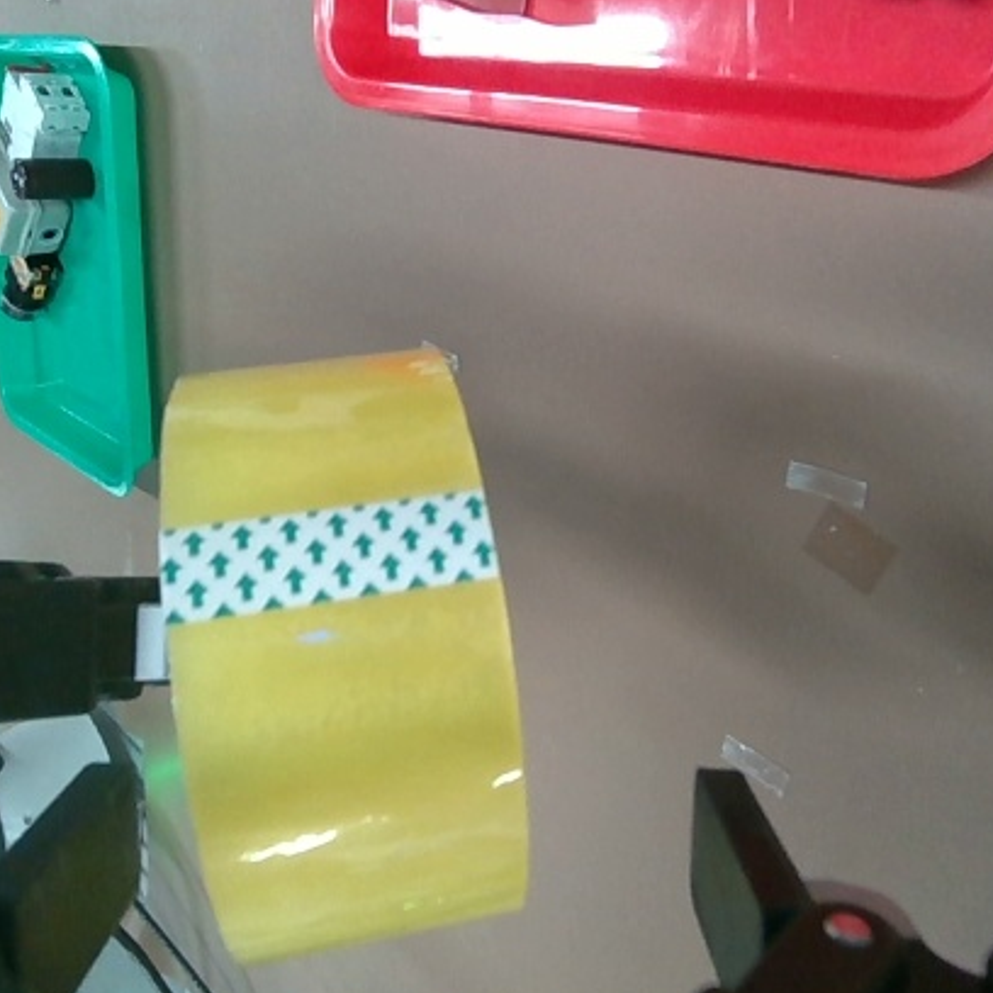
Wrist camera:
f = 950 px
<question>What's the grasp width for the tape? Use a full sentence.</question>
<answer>The physical width of the tape comes out to 6.6 centimeters.</answer>
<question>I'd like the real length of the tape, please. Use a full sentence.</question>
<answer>A ruler laid along the tape would read about 12.7 centimeters.</answer>
